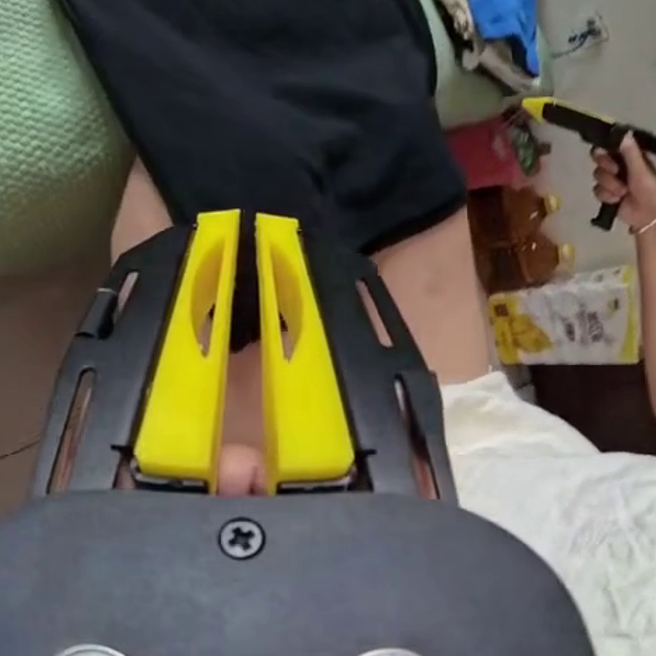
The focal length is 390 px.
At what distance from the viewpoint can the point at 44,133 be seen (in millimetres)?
210

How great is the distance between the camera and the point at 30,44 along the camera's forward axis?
183 millimetres

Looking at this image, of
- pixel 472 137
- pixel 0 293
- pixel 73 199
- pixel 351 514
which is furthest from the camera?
pixel 472 137

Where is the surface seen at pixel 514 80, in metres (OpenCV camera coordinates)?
(0.378, -0.438, 0.612)

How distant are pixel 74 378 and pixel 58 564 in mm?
38

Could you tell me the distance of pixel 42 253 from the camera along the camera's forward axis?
0.271 m

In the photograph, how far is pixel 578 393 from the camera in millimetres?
1725

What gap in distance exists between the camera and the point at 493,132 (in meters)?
1.174

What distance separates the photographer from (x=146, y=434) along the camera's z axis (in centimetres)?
6.7

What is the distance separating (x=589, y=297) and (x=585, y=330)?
13.9cm

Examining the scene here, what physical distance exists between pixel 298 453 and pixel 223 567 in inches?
1.01

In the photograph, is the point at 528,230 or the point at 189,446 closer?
the point at 189,446

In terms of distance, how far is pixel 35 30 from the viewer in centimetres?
18.2

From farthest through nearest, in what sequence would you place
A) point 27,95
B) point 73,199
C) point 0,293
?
point 0,293 > point 73,199 > point 27,95

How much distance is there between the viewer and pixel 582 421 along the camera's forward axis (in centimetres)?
174.3

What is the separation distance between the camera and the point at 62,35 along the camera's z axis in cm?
19.6

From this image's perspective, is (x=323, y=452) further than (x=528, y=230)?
No

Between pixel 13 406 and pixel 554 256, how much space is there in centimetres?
172.4

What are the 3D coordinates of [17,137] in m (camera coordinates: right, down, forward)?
(-0.221, -0.129, 0.198)

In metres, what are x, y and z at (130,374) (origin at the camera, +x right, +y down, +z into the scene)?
(-0.039, 0.011, 0.073)

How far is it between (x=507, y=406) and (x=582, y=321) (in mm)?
1251

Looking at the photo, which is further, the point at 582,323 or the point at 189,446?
the point at 582,323

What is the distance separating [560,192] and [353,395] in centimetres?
158.7
